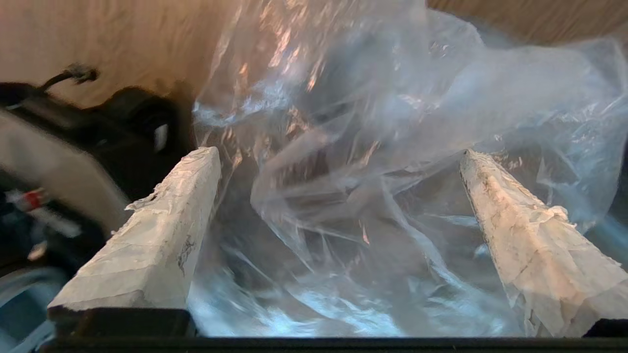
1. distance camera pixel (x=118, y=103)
50.1 centimeters
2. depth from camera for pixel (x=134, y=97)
51.7 centimeters
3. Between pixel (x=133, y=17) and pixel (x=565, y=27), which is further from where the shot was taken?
Pixel (x=133, y=17)
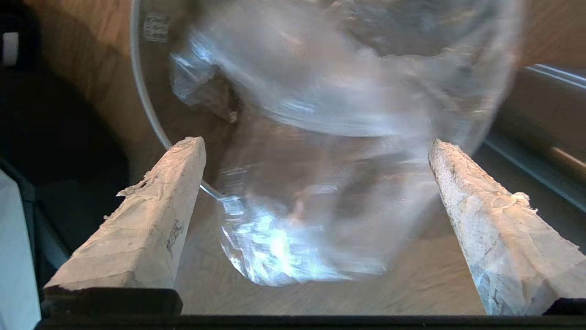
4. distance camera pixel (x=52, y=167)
33.8 centimeters
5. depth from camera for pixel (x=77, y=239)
39.9 centimeters
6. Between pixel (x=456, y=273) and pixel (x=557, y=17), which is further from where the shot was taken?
Pixel (x=456, y=273)
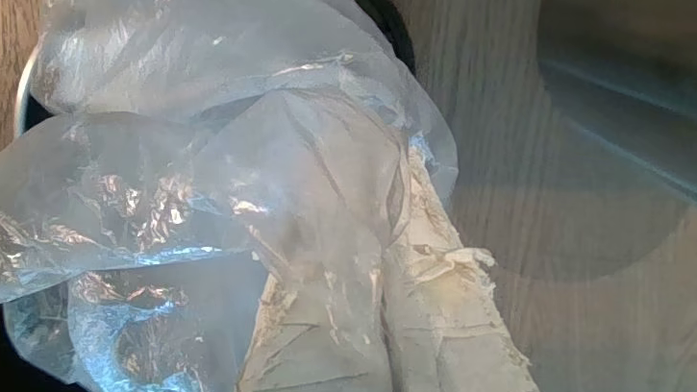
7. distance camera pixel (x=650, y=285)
63.3 centimeters
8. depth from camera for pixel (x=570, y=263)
63.0 centimeters
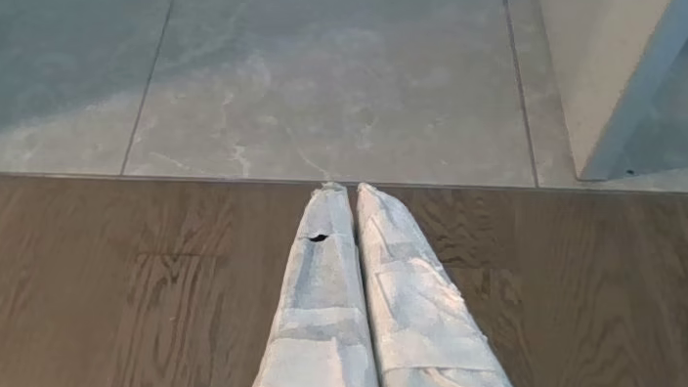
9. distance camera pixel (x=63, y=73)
111.6 centimeters
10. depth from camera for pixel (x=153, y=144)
100.7 centimeters
